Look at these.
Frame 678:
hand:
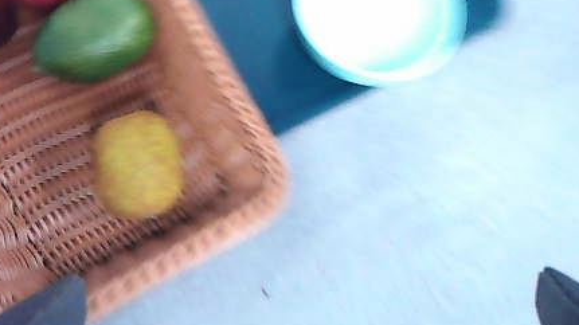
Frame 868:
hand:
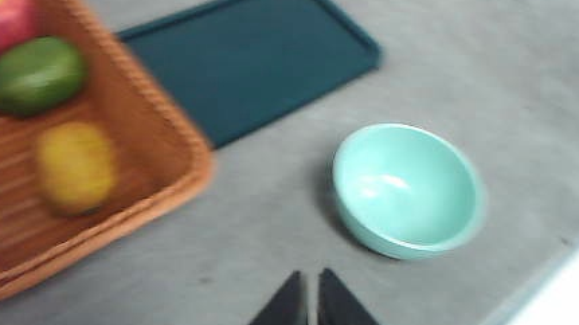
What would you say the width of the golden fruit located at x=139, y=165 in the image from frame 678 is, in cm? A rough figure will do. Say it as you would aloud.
five centimetres
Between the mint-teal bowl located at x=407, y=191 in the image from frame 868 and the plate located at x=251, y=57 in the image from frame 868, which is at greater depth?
the plate
